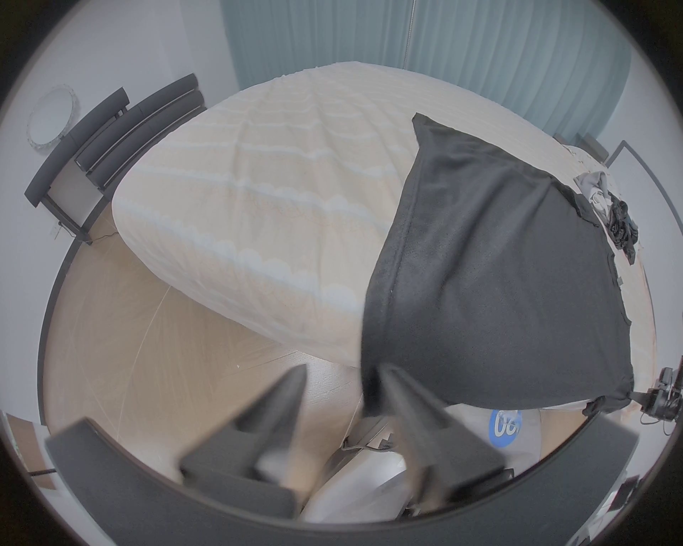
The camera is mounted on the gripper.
[request] How much farther from the camera is the surface at (400, 128) than the surface at (355, 288)? Use inches. Answer in a sentence.
[reply] The gap is 4.3 inches.
[request] Please give distance of the surface at (400, 128) from the surface at (296, 182). Use inches. Answer in a sentence.
[reply] That's roughly 8.5 inches.
[request] Which of these is closer to the viewer: the surface at (287, 251) or the surface at (326, 443)? Answer in a sentence.
[reply] The surface at (287, 251) is closer to the camera.
[request] How far does the surface at (493, 186) lie from the point of view of this shot? Use inches. Answer in a sentence.
[reply] I'd say 7.6 inches.
[request] So how far away from us is the surface at (320, 225) in this picture? Use inches. Tell me briefly.
[reply] 6.1 inches.
